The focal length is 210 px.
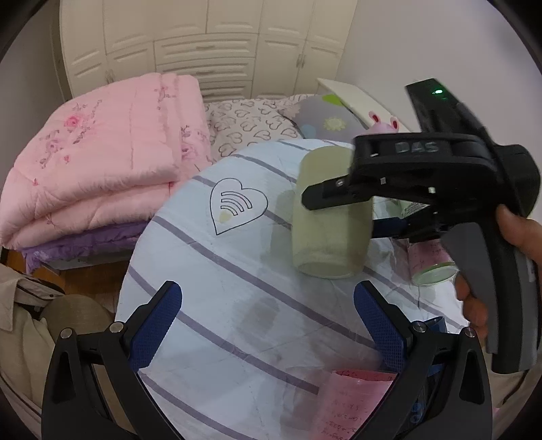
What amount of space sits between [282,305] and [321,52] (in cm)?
198.1

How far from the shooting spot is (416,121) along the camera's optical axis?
0.939m

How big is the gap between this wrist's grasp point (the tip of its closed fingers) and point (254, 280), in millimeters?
46

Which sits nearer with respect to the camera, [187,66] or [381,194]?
[381,194]

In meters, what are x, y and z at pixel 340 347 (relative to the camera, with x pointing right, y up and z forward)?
(0.064, -0.107, 0.150)

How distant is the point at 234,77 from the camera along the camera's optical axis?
1374 mm

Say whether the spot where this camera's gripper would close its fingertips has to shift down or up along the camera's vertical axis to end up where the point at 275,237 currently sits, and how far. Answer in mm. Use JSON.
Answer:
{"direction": "up", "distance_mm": 21}

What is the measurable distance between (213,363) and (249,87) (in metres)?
1.846

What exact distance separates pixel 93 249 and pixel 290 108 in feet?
3.995

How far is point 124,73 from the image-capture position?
0.991m

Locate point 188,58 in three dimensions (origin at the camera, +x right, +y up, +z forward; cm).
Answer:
(-58.3, 123.0, 110.9)

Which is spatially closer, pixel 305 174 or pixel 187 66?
pixel 305 174

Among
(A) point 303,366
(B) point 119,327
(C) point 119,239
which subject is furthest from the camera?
(C) point 119,239

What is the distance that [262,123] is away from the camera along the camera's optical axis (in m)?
1.054

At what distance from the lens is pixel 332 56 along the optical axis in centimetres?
135.0

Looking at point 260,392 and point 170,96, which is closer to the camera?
point 260,392

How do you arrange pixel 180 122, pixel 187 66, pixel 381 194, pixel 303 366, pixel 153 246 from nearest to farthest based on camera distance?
pixel 381 194 < pixel 303 366 < pixel 153 246 < pixel 180 122 < pixel 187 66

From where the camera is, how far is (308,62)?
54.30 inches

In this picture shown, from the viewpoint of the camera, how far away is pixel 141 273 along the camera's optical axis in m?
0.160

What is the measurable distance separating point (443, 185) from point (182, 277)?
200mm

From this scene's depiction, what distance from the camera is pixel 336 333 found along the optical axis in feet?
0.513

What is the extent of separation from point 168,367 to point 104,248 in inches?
27.07

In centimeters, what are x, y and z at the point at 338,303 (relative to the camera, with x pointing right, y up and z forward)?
(6.5, -7.3, 17.1)

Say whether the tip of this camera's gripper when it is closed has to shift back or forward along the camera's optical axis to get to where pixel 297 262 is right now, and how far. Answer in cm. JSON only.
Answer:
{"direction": "forward", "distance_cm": 2.7}

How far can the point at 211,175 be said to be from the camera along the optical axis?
0.232 m

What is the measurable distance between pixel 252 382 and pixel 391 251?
197 millimetres

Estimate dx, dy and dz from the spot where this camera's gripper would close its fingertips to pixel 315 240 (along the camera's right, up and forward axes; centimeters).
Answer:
(3.5, 2.3, 1.5)
